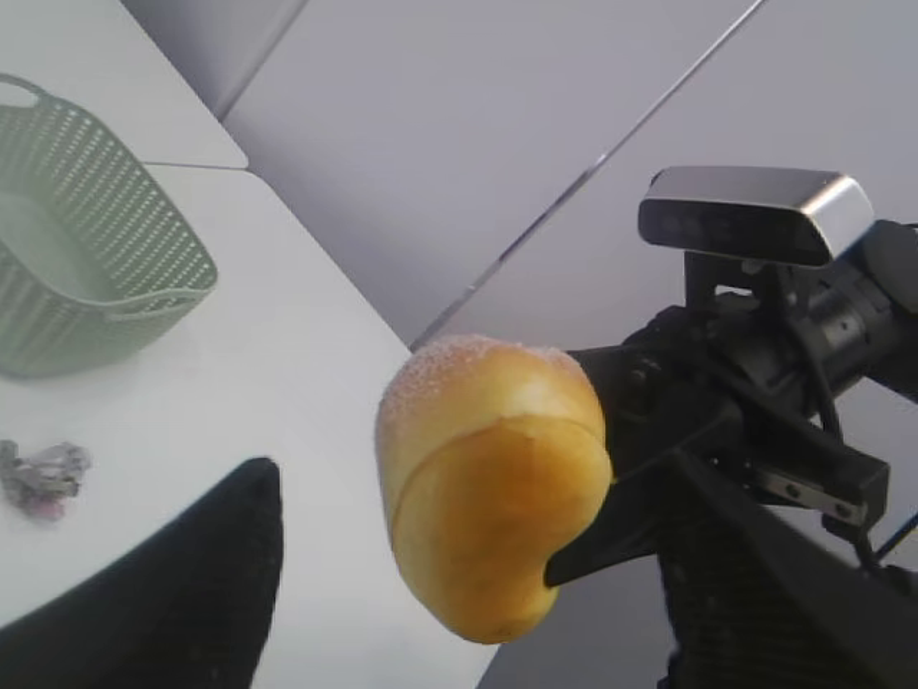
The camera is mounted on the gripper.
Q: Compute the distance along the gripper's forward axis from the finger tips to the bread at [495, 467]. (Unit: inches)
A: 0.9 inches
